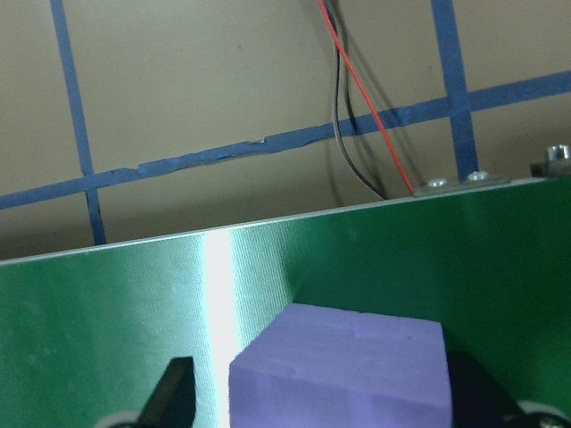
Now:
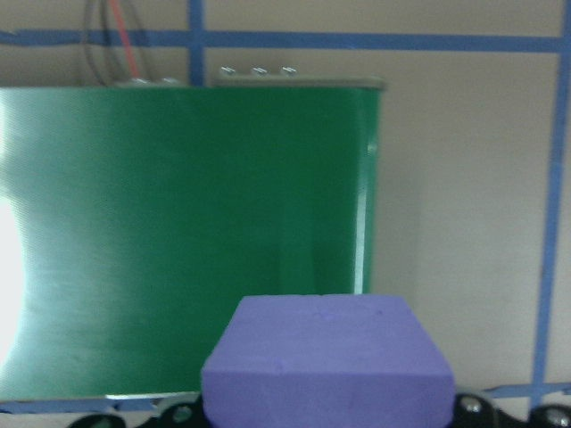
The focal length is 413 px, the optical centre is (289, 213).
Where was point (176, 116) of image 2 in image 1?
[498, 220]
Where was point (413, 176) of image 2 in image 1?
out of view
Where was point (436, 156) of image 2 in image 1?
out of view
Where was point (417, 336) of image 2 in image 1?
moved
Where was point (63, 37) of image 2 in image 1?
[311, 135]
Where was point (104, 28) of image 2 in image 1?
[352, 117]
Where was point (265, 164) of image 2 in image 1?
out of view
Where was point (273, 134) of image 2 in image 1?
out of view
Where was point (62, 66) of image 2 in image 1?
[312, 165]
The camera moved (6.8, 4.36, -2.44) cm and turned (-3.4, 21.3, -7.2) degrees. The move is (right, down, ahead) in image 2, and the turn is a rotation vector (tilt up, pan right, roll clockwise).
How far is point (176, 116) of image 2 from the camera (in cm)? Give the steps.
In image 1: (498, 220)
Lens distortion: small
With the camera's turn undone = (498, 220) rotated by (3.4, -21.3, 7.2) degrees = (329, 210)
Parallax in x = 329 - 176 = 153 px
Pixels from centre = 329 - 289 = 40 px
Depth = (focal length * move right - pixels from centre * move ahead) / parallax = (413 * 6.8 - 40 * (-2.44)) / 153 = (2808.4 - (-97.6)) / 153 = 2906 / 153 = 19.0 cm
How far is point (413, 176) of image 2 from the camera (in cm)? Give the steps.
In image 1: out of view, so can't triangulate
Depth by eye ≈ 27.1 cm
